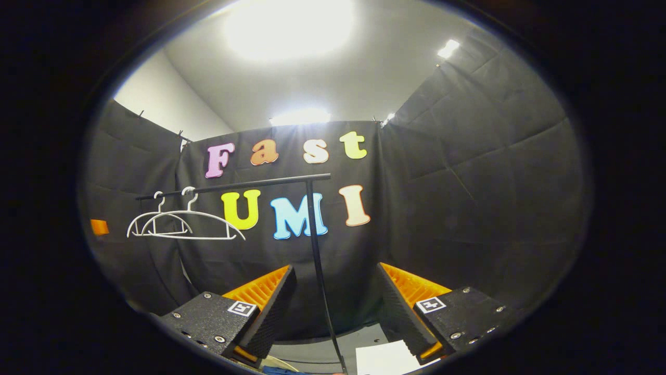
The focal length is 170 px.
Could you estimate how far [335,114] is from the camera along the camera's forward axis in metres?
3.11

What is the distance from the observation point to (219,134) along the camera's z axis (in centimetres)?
242.2

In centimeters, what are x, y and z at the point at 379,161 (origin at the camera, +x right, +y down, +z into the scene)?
(32.9, -25.5, 118.4)

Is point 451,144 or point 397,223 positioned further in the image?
point 397,223

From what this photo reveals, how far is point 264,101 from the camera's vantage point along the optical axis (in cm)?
233.0

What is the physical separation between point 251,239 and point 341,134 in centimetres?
112.1

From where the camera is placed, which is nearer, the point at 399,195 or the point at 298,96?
the point at 399,195

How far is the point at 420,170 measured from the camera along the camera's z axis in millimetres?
758

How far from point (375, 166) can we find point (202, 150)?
60.58 inches

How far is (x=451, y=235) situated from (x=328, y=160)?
948 millimetres

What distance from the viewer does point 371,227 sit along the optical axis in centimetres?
107.0

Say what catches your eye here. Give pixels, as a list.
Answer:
- rail (250, 185)
- white sheet (385, 359)

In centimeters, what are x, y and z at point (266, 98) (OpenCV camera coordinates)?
(-117.0, -179.8, 224.8)

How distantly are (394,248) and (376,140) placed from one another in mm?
930

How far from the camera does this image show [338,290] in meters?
0.94

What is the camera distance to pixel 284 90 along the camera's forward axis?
7.007ft

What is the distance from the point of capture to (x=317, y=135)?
1248mm

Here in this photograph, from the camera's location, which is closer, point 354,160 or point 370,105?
point 354,160
